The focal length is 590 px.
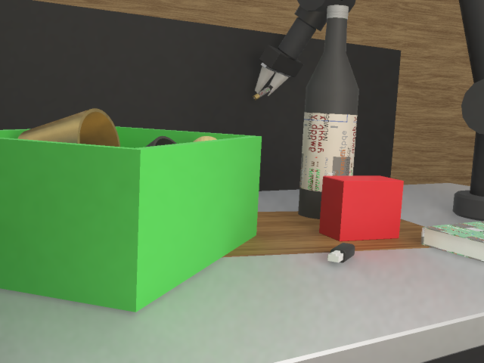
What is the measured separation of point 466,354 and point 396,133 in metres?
2.314

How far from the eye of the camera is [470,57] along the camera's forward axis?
0.931 m

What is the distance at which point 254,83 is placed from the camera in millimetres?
1296

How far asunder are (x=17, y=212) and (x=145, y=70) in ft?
2.410

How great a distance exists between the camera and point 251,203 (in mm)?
687

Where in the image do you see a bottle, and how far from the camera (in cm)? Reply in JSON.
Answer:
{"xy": [328, 116], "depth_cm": 82.3}

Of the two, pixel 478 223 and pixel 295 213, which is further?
pixel 295 213

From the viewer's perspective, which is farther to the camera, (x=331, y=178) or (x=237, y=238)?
(x=331, y=178)

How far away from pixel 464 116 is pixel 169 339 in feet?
2.264

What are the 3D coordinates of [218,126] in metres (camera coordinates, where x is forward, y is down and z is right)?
(1.262, -0.117, -0.049)

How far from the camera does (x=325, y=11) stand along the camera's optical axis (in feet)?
3.922

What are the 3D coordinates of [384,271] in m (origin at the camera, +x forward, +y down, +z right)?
(0.588, 0.089, 0.142)

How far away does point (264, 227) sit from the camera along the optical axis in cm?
76.8

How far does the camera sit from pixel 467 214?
0.915 meters

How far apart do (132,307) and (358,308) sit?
0.178 metres

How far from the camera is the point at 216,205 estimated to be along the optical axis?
22.74 inches

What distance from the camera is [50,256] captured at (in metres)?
0.455

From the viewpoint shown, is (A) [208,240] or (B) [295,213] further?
(B) [295,213]
